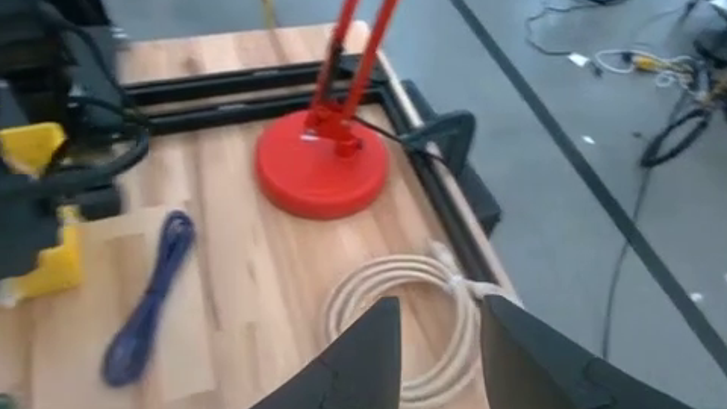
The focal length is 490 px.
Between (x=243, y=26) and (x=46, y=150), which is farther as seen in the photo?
(x=243, y=26)

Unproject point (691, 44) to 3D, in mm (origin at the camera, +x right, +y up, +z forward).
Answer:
(1670, 814, 2413)

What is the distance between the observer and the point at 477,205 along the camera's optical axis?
1007mm

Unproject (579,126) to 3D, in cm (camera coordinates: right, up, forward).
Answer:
(88.0, 31.7, 195.7)

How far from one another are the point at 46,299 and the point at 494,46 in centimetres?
217.1

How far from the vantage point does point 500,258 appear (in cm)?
152.4

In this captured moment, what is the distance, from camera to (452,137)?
588 mm

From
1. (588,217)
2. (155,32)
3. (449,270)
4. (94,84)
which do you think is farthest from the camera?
(155,32)

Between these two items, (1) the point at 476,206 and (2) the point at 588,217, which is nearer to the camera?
(1) the point at 476,206

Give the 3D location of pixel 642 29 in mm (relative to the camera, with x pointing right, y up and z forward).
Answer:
(1442, 901, 2468)

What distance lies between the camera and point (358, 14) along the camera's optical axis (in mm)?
2332

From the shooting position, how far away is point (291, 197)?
51.1cm

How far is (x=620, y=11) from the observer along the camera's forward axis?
100.70 inches

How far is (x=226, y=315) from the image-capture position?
0.447 meters

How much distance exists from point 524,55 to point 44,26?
6.952 feet

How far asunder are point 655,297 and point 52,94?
1611mm

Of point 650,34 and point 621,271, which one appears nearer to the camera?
point 621,271

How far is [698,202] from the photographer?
1.739 metres

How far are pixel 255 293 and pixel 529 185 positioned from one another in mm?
1455

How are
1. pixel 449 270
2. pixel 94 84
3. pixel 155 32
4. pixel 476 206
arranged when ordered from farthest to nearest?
pixel 155 32, pixel 476 206, pixel 94 84, pixel 449 270

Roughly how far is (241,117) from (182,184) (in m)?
0.111

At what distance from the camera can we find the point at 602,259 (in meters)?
1.546

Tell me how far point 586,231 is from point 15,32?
1.597m
